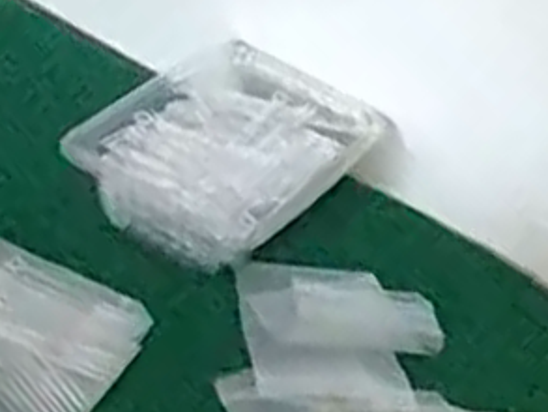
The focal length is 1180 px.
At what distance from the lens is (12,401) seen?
550mm

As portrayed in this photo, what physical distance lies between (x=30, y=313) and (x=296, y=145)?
0.644 ft

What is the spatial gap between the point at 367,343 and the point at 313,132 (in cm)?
14.6

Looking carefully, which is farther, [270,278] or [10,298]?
[270,278]

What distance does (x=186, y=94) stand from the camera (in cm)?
70.5

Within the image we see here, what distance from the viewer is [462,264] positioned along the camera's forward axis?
2.334 feet

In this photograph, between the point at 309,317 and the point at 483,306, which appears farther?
the point at 483,306

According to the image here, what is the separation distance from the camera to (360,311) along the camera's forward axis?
649 mm

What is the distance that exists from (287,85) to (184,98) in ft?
0.241

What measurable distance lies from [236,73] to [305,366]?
215 millimetres

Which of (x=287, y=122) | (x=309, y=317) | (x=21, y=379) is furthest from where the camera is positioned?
(x=287, y=122)

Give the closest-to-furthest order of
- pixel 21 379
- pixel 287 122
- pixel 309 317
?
1. pixel 21 379
2. pixel 309 317
3. pixel 287 122

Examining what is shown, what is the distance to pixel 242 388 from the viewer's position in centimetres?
58.3

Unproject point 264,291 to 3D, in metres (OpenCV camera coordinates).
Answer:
(-0.005, 0.046, 0.646)

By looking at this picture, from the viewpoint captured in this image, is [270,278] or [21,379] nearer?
[21,379]

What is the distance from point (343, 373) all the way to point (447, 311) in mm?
136

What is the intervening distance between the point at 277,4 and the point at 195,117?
26.06 inches

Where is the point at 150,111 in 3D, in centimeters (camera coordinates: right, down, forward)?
(-7.2, -5.6, 69.0)

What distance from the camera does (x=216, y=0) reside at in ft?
4.462

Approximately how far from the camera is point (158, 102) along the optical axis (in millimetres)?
701

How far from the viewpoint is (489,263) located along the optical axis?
28.05 inches

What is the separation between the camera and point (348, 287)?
26.30 inches

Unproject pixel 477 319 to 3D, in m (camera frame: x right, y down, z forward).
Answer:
(0.121, 0.067, 0.718)
